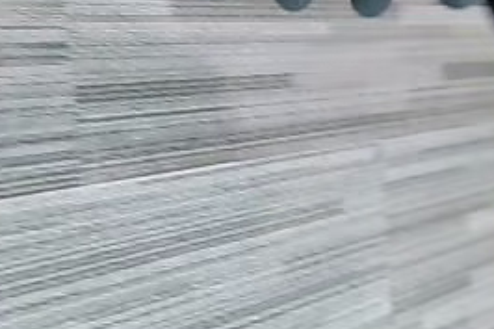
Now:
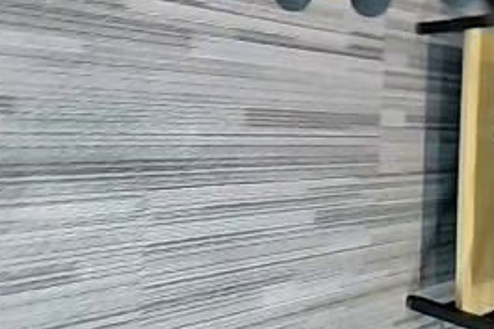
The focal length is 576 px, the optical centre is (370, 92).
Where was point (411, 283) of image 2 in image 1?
out of view
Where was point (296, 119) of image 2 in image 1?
[482, 67]
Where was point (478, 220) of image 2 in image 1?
out of view
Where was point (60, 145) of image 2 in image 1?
[337, 102]
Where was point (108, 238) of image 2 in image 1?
[371, 170]
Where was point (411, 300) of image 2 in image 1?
out of view
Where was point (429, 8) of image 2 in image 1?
out of view
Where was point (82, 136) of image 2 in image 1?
[349, 94]
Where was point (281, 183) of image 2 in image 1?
[476, 120]
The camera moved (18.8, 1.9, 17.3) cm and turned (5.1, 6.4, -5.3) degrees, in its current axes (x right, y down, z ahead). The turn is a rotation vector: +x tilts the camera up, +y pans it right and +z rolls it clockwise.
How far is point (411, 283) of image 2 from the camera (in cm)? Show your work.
Match in image 1: out of view, so can't triangulate
Estimated depth ≈ 103.8 cm
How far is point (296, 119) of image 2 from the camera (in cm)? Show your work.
Match in image 1: (482, 67)
Lens distortion: small
Corrected for the turn = (482, 67) rotated by (-5.1, -6.4, 5.3) degrees = (416, 126)
Shift in x = 416 - 296 = 120 px
Pixels from centre = 416 - 370 = 46 px
Depth = (focal length * move right - pixels from centre * move ahead) / shift = (576 * 18.8 - 46 * 17.3) / 120 = (10828.8 - 795.8) / 120 = 10033 / 120 = 83.6 cm
